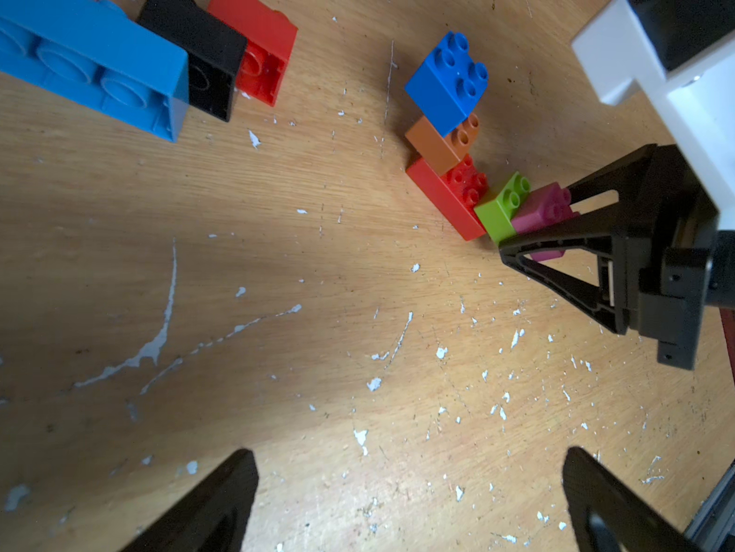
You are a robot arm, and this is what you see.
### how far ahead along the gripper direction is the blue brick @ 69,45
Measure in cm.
5.7

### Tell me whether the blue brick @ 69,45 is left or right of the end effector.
left

